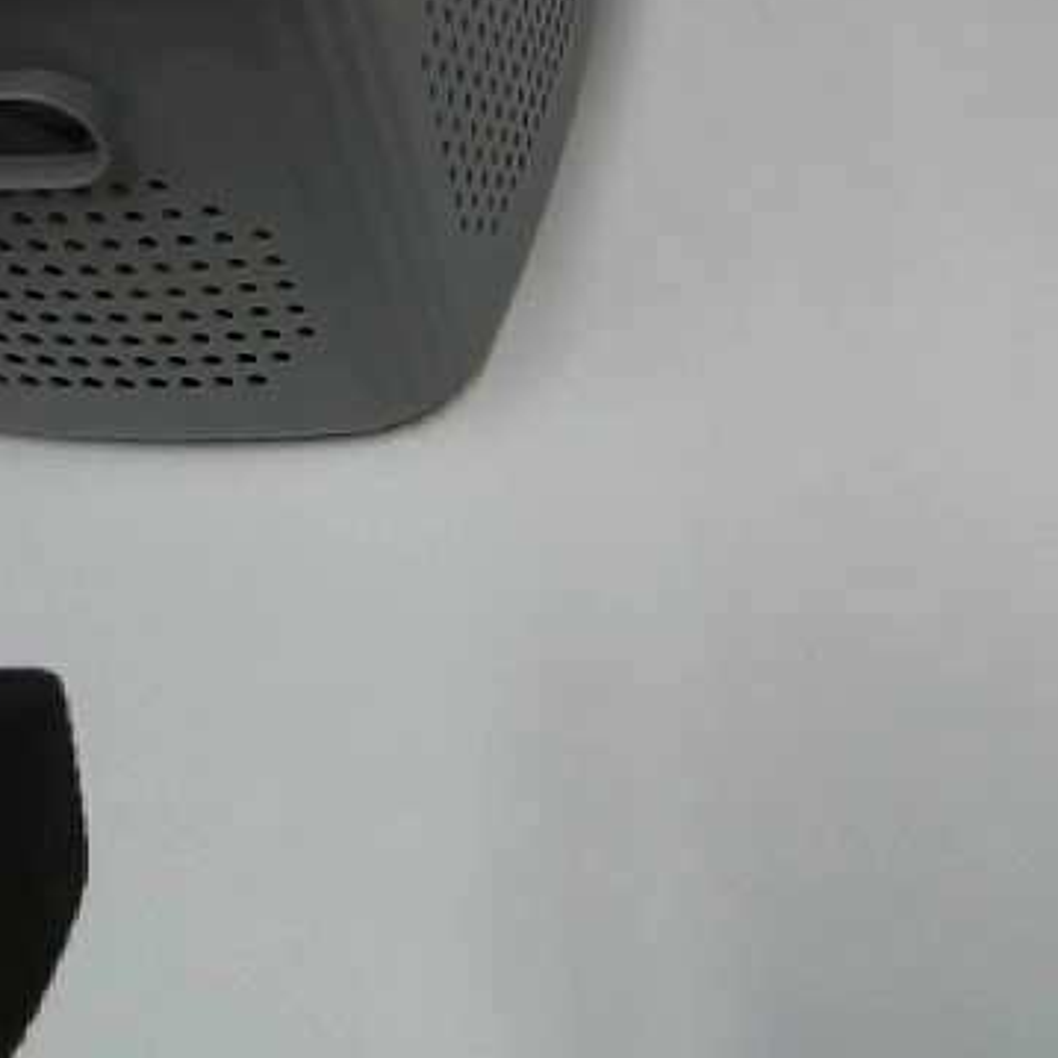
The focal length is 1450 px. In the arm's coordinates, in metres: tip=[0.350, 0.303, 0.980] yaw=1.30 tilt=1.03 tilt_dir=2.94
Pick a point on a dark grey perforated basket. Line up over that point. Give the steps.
Dark grey perforated basket: at (307, 184)
Going straight down, the gripper lands: below the picture
Gap right in the picture ≈ -0.100 m
Gap up in the picture ≈ 0.222 m
Picture right, in the arm's axes = (cos(yaw), sin(yaw)) = (cos(1.30), sin(1.30)) = (0.267, 0.964)
Picture up, in the arm's axes = (-sin(yaw), cos(yaw)) = (-0.964, 0.267)
Move = gap right * picture right + gap up * picture up = -0.100 * (0.267, 0.964) + 0.222 * (-0.964, 0.267) = (-0.241, -0.037) m
Target = tip + move = (0.350, 0.303) + (-0.241, -0.037) = (0.109, 0.266) m
Distance to move = sqrt((-0.241)^2 + (-0.037)^2) = 0.244 m
Lined up before moving (within 0.02 m)? 0.244 >= 0.02, so no
